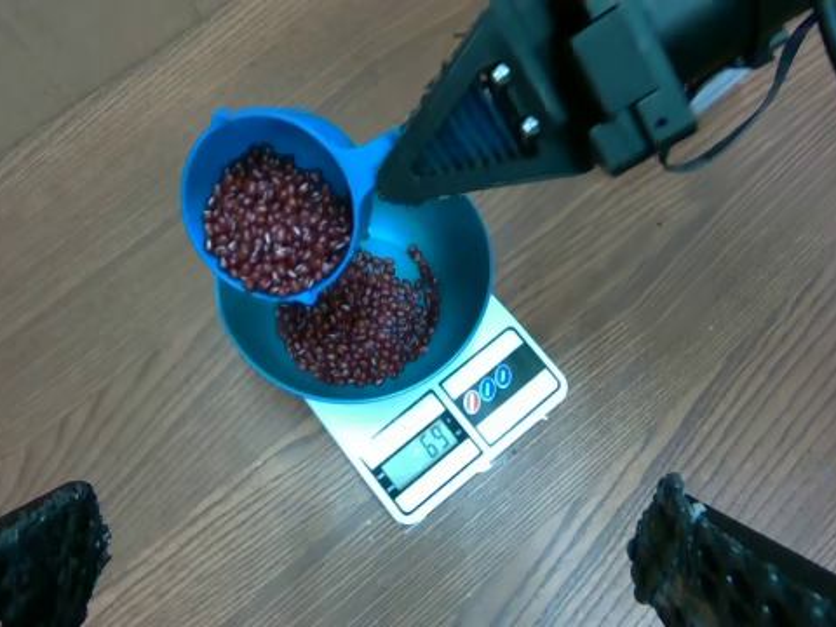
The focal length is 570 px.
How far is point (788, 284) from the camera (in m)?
0.423
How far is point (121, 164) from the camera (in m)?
0.497
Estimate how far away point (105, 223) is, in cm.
47.8
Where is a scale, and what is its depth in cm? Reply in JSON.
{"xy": [422, 438], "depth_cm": 38.7}
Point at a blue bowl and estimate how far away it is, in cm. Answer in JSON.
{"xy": [302, 136], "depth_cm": 24.8}
